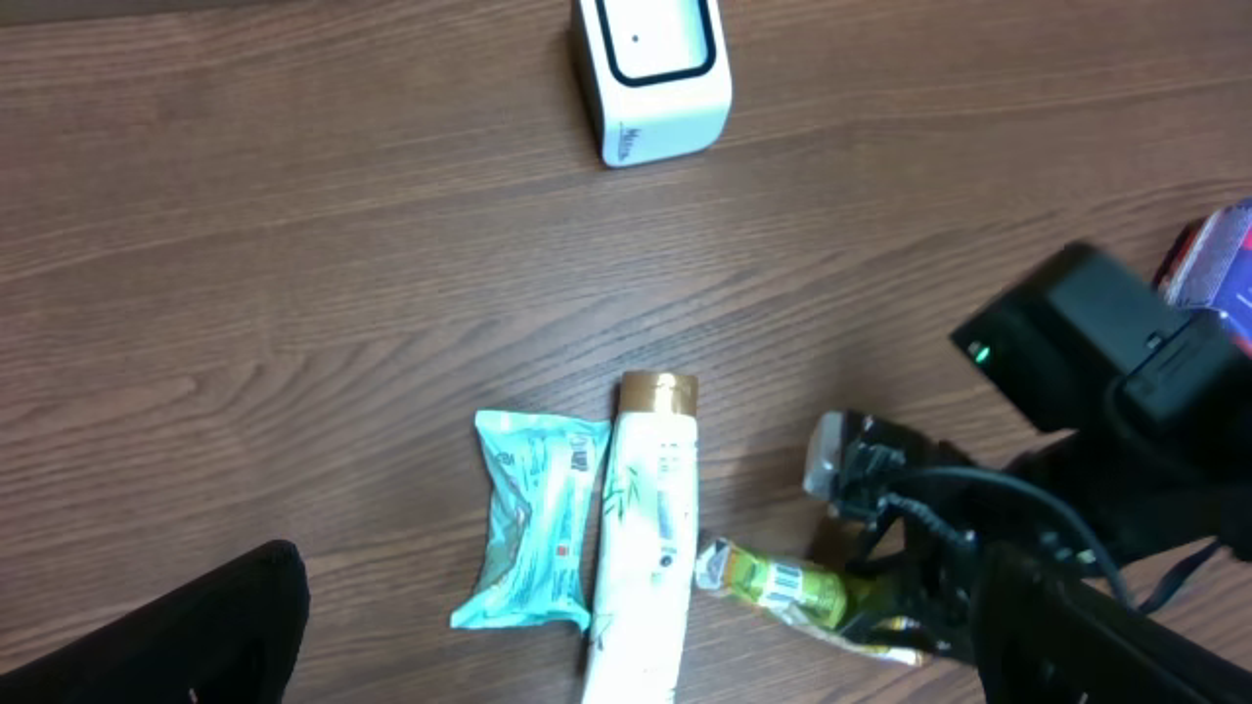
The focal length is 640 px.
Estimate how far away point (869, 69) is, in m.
0.506
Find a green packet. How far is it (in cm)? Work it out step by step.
Pixel: (810, 597)
Endpoints: (804, 631), (825, 570)
Size in pixels = sqrt((825 - 804)**2 + (631 - 570)**2) = 65 px
Real size ~ 3.8 cm
Depth = focal length * real size / size in pixels = 640 * 3.8 / 65 = 37.4 cm
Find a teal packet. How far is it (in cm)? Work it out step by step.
Pixel: (544, 452)
Endpoints: (519, 624), (542, 414)
Size in pixels = sqrt((542 - 519)**2 + (624 - 414)**2) = 211 px
Real size ~ 12.1 cm
Depth = focal length * real size / size in pixels = 640 * 12.1 / 211 = 36.7 cm
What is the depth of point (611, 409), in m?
0.421
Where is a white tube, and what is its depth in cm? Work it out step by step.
Pixel: (650, 527)
Endpoints: (602, 536), (695, 545)
Size in pixels = sqrt((695 - 602)**2 + (545 - 536)**2) = 93 px
Real size ~ 5.5 cm
Depth = focal length * real size / size in pixels = 640 * 5.5 / 93 = 37.8 cm
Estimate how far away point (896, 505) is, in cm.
30.2
